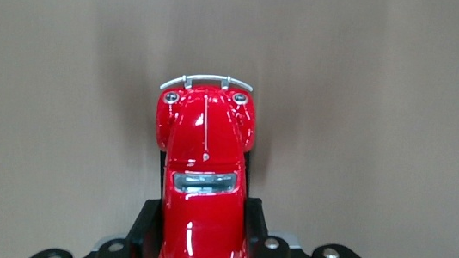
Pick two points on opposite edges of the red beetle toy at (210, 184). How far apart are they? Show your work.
Real size ≈ 3.4 cm
Edges: (163, 184), (247, 184)
Size in pixels = 247 − 163 = 84 px
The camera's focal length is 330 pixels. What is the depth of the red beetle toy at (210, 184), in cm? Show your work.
Depth = focal length × real size / size in pixels = 330 × 3.4 / 84 = 13.4 cm
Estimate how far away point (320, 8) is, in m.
0.16
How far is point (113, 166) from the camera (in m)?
0.17
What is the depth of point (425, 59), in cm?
16.6
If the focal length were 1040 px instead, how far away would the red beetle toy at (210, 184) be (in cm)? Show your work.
Depth = focal length × real size / size in pixels = 1040 × 3.4 / 84 = 42.1 cm
